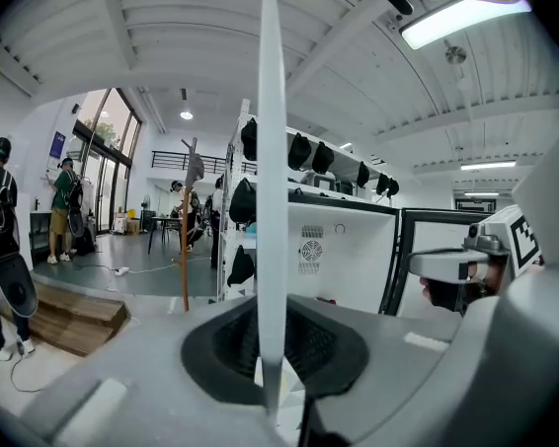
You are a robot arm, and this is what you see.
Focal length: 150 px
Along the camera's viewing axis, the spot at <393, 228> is 40.8 centimeters out.
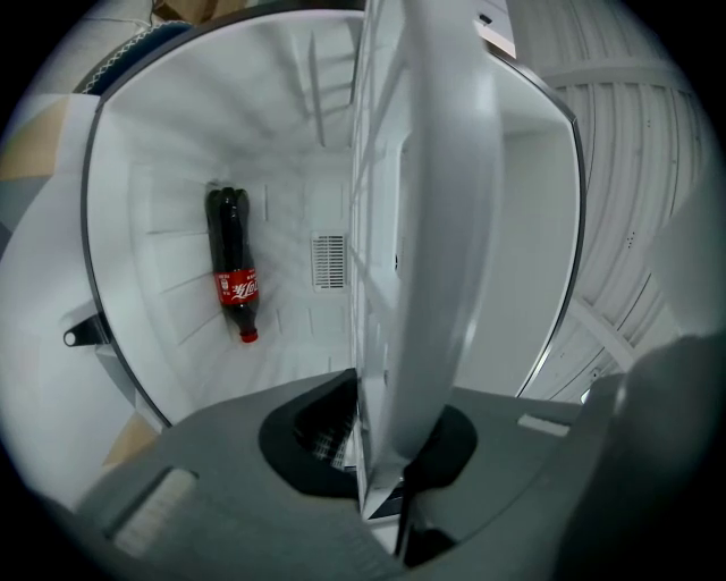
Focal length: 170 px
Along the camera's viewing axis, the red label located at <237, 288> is 21.5 centimeters out.
